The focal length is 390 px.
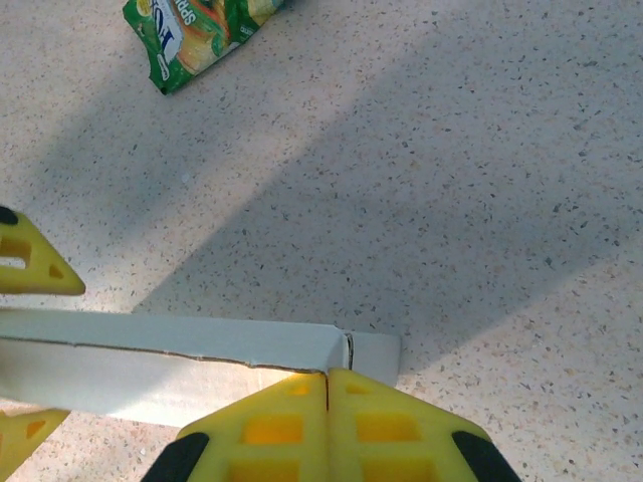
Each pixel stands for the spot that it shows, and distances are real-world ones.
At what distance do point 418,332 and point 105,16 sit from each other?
16.51 inches

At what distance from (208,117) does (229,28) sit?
69 millimetres

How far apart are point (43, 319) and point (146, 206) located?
18.7 cm

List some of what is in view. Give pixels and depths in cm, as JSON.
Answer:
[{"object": "snack packet", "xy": [197, 30], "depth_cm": 30.8}, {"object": "box", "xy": [151, 363], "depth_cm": 10.8}]

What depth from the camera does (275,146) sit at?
287mm

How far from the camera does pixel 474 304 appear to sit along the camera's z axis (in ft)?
0.724

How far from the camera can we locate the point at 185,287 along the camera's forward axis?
0.277 meters

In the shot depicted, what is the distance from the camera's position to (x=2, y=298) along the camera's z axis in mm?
323

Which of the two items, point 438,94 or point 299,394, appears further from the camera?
point 438,94

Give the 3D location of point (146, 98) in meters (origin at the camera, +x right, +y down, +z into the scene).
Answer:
(-0.153, -0.127, 0.339)

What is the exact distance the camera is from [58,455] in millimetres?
268

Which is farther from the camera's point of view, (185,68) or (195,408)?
(185,68)

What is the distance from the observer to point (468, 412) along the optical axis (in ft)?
0.680

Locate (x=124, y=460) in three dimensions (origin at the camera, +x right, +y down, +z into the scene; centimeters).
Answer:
(-13.0, 14.1, 25.4)

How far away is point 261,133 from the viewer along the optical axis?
0.965 ft

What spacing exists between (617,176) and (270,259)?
0.210 metres

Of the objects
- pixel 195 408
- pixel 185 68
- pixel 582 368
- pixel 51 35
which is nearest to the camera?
pixel 195 408

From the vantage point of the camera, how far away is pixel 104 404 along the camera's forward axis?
0.392 feet
